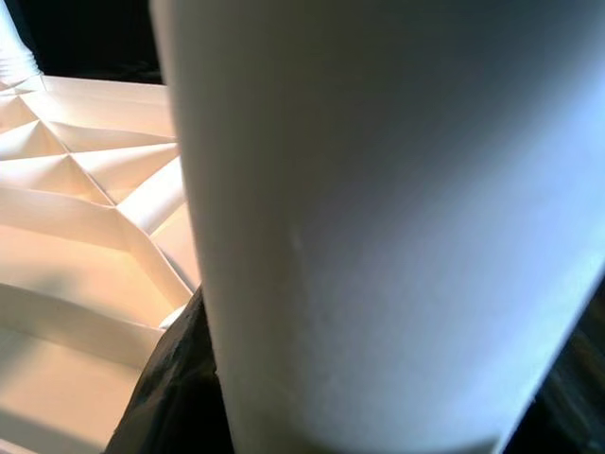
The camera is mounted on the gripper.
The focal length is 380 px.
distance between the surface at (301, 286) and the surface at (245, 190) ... 1.4 cm
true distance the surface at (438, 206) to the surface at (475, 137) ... 0.9 cm
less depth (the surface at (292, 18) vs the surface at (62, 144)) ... The surface at (292, 18)
